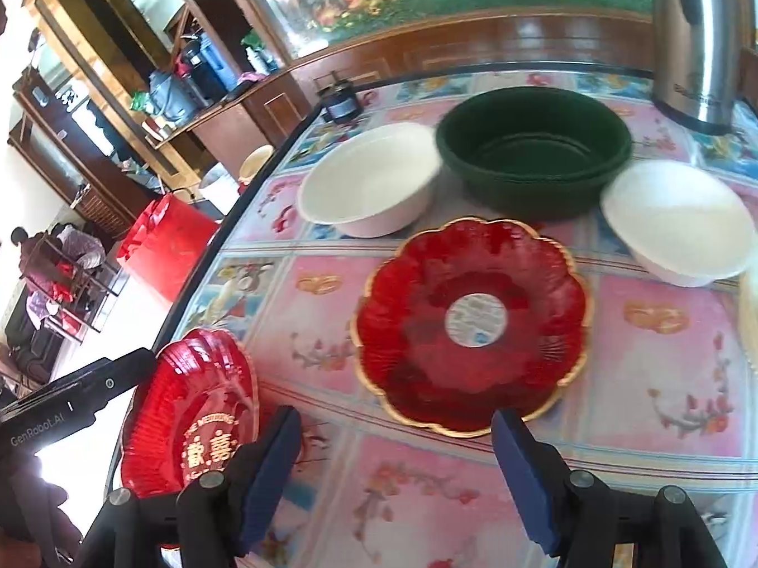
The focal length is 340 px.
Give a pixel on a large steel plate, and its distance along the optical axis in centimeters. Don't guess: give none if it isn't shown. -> none
Along the viewing direction, how far away is the smaller white bowl at (x=680, y=222), in centimeters? A rough figure will do. Don't guess: give none if it isn't shown. -> Approx. 20 cm.
Where in the image can you see the dark green bowl? Don't guess: give none if it isn't shown. -> (x=534, y=149)
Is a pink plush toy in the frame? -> No.
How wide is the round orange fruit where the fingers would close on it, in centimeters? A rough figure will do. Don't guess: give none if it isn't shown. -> none
Find a white sticker and give the pixel. Don't guess: give none if it isn't shown. -> (x=470, y=322)
